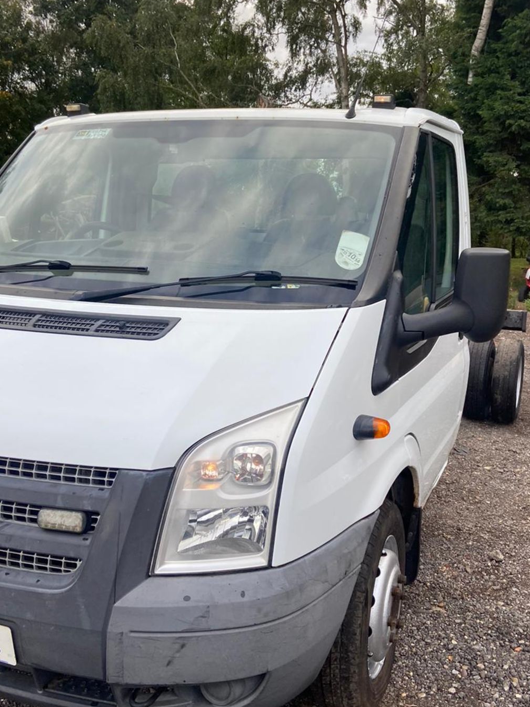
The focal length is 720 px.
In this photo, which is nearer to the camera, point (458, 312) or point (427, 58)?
point (458, 312)

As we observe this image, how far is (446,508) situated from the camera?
4762mm

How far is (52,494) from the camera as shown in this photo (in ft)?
6.37

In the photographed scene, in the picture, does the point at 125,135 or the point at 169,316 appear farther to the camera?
the point at 125,135

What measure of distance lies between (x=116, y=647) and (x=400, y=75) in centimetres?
2629

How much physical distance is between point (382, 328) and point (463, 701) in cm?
153

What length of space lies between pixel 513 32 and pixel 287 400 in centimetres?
2454

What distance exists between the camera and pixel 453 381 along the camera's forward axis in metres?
3.78

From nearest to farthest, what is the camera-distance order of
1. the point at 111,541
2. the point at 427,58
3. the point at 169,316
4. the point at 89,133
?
the point at 111,541 → the point at 169,316 → the point at 89,133 → the point at 427,58

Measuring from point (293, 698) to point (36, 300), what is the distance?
1594 millimetres

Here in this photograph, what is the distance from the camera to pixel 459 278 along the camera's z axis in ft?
8.54

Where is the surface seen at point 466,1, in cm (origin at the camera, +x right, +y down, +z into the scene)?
(694, -1213, 2446)

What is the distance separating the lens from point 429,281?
10.3 ft

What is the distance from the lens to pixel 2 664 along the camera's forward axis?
2.04 m

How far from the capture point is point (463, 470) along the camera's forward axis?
5442 millimetres

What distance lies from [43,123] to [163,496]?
8.47ft

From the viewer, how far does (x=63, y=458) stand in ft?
6.38

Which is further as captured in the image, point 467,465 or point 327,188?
point 467,465

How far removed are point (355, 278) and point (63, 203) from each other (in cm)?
143

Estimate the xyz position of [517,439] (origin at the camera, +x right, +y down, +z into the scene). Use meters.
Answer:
(2.21, 0.75, 6.25)

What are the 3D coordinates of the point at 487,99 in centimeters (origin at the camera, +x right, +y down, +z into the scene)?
(718, -818, 2291)

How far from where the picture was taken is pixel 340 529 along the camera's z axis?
2.20 meters

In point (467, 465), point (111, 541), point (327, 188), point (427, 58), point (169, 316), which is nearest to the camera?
point (111, 541)
